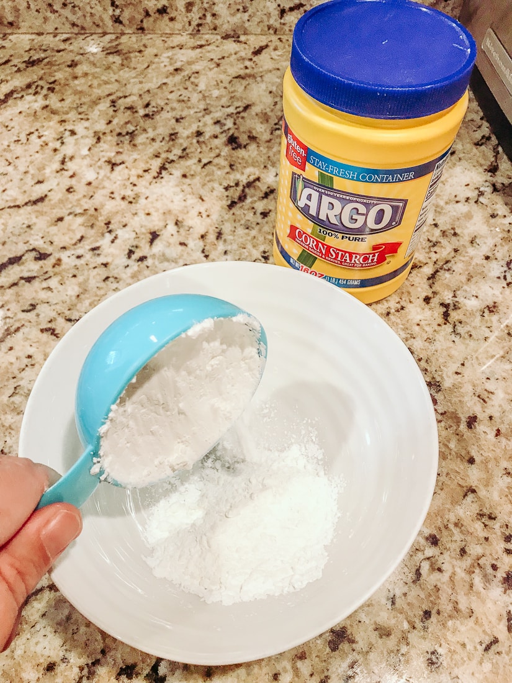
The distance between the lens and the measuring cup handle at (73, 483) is 30.4 centimeters.
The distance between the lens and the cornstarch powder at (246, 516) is 35.7 centimeters.
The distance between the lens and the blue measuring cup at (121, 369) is 30.1 centimeters.
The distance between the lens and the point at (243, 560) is 34.2 centimeters.
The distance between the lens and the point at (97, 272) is 44.2 centimeters.
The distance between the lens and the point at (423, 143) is 32.4 centimeters.
